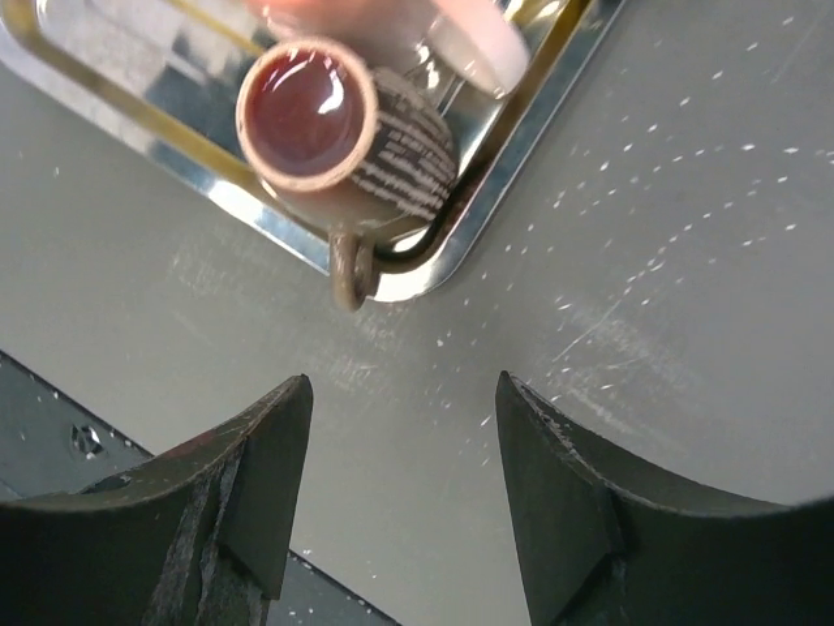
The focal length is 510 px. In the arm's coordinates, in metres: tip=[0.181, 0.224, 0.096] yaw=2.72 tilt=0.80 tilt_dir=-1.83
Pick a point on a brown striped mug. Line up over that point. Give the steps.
Brown striped mug: pixel (343, 140)
Spot straight below the gripper: (437, 345)
Offset right in the picture ≈ -0.015 m
Offset up in the picture ≈ 0.069 m
Picture right, in the arm's axes = (cos(yaw), sin(yaw)) = (cos(2.72), sin(2.72)) = (-0.912, 0.409)
Picture up, in the arm's axes = (-sin(yaw), cos(yaw)) = (-0.409, -0.912)
Move = offset right × picture right + offset up × picture up = -0.015 × (-0.912, 0.409) + 0.069 × (-0.409, -0.912) = (-0.015, -0.069) m
New position = tip + move = (0.181, 0.224) + (-0.015, -0.069) = (0.166, 0.155) m
Distance to move = √((-0.015)² + (-0.069)²) = 0.071 m
Lined up already (within 0.02 m)? 0.071 ≥ 0.02, so no
